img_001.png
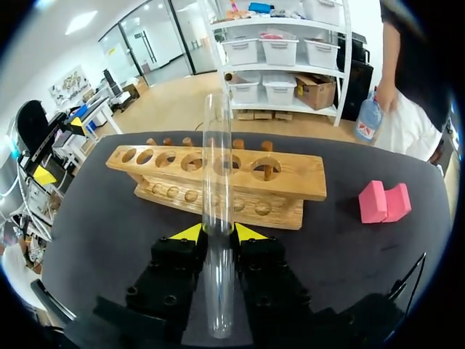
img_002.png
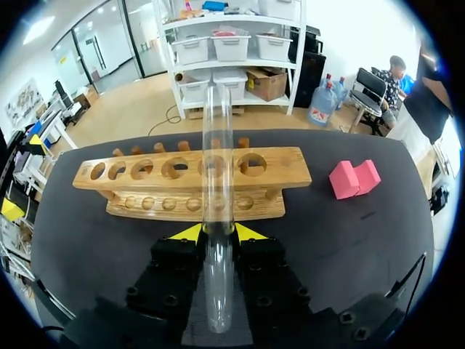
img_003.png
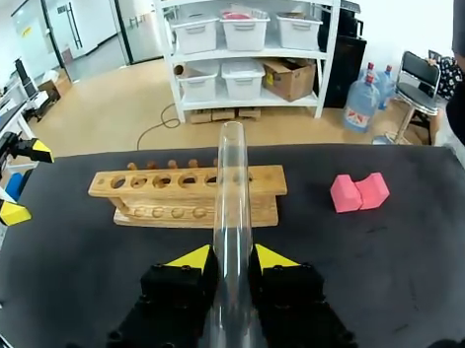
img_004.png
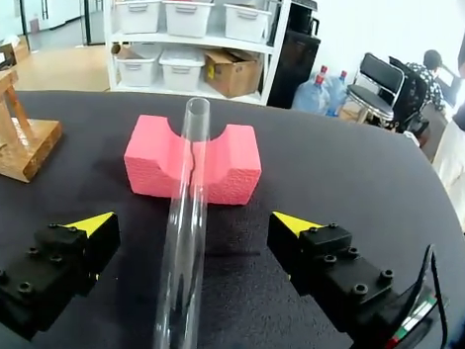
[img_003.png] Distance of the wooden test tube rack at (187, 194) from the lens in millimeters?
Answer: Somewhere near 213 millimeters.
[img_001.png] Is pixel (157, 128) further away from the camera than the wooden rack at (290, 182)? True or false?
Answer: true
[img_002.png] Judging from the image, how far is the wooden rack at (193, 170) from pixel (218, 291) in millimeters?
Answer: I'd say 88 millimeters.
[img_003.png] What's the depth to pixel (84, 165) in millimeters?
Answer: Looks like 364 millimeters.
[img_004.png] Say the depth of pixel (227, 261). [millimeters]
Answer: Roughly 121 millimeters.
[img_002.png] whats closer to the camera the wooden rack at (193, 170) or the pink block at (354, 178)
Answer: The closer one is the wooden rack.
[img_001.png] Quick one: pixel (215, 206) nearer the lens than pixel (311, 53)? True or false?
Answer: true
